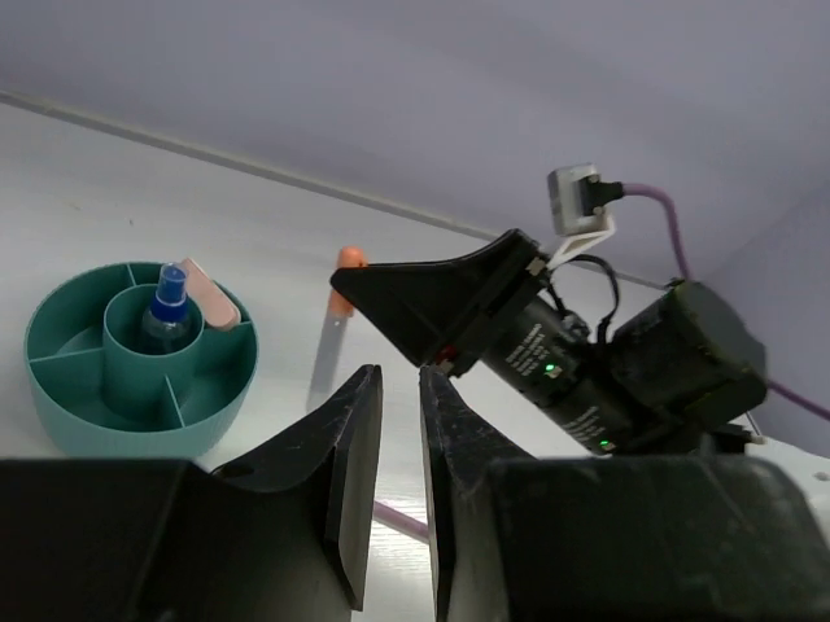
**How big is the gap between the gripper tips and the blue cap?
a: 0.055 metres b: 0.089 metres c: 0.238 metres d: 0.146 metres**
c

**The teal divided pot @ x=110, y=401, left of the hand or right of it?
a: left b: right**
a

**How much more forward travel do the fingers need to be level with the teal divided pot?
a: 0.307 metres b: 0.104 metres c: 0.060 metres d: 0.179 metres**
b

